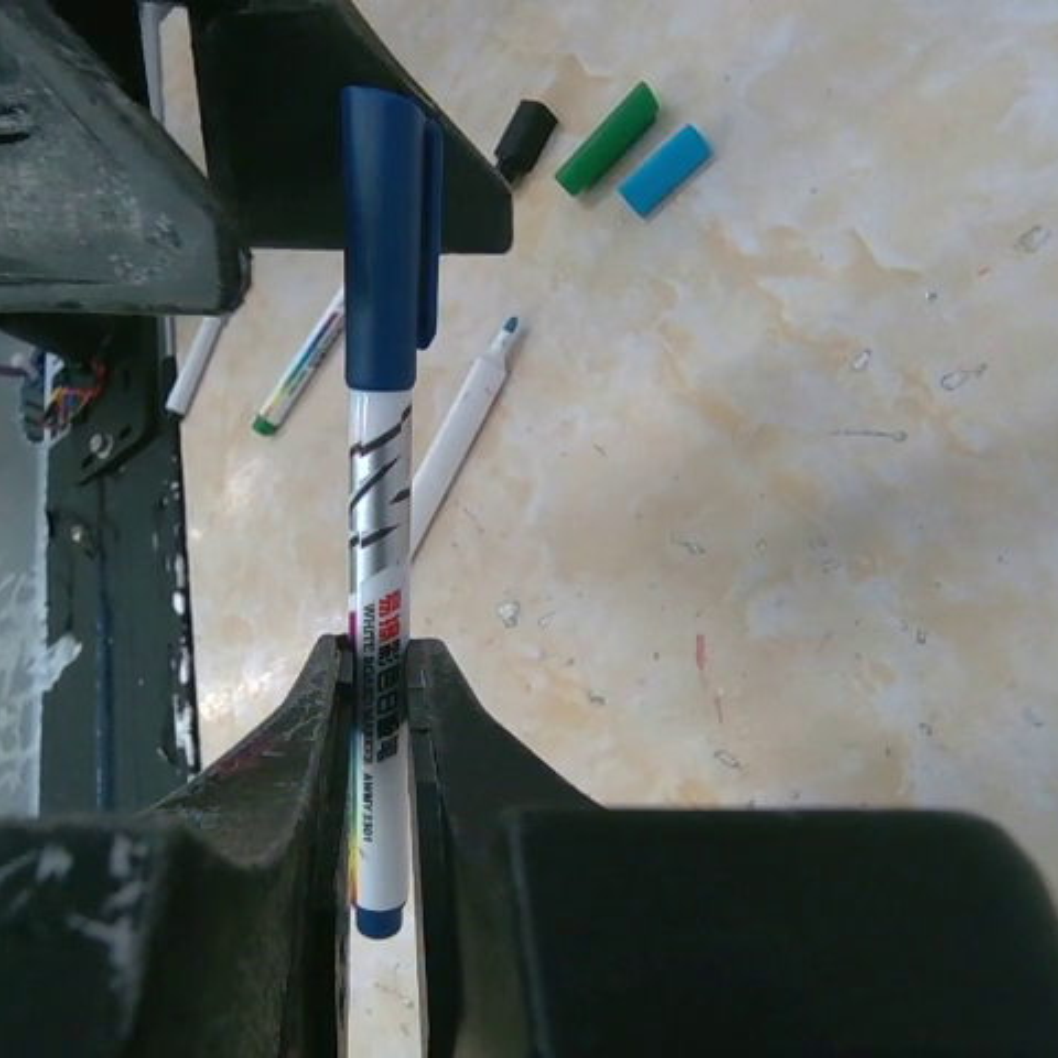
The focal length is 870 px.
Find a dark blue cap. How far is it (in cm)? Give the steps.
Position in the image: (393, 144)
Endpoints: (391, 93), (396, 390)
Span in pixels = sqrt((396 - 391)^2 + (390 - 93)^2) = 297 px
True span ≈ 4.0 cm
Distance from the camera = focal length * true span / span in pixels = 870 * 4.0 / 297 = 11.7 cm
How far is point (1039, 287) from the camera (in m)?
0.213
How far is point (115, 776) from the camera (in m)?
0.404
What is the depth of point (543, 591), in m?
0.284
